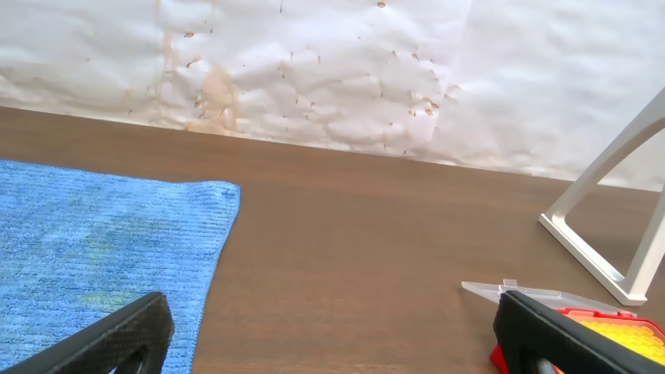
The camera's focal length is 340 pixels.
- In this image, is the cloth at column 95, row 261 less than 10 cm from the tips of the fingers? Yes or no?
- No
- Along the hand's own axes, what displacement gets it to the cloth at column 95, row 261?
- Left 22.4 cm, down 12.4 cm, forward 16.1 cm
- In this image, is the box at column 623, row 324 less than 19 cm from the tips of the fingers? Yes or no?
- No
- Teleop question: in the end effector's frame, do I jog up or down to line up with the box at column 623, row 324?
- Down
